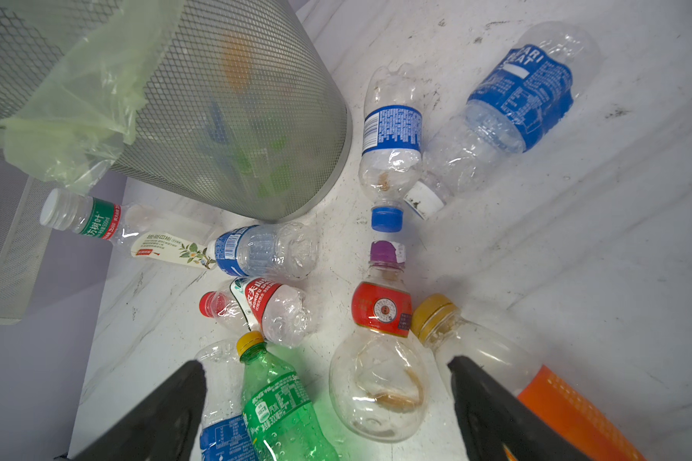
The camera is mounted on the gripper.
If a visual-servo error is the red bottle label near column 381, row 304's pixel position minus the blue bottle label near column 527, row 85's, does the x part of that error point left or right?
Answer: left
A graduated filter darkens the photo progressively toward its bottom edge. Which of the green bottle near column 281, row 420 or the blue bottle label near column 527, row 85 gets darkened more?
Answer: the green bottle
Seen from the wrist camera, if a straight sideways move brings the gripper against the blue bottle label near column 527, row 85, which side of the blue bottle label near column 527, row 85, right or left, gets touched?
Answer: left
